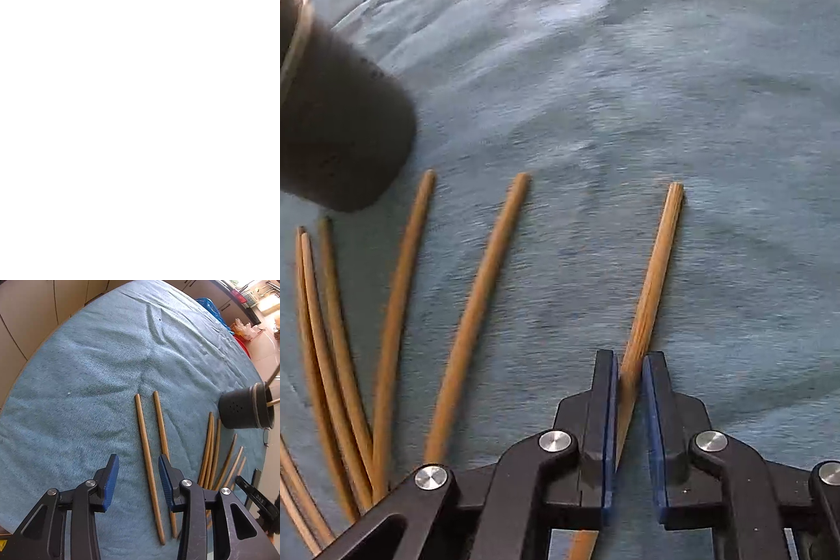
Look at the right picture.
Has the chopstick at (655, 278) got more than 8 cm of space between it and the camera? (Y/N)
Y.
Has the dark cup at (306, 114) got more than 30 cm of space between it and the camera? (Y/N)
N.
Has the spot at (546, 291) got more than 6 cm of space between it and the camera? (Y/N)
Y.
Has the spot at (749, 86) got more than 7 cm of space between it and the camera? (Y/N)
Y.
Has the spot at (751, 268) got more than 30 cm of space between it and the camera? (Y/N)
N.
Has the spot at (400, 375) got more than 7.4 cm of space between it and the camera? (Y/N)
Y.
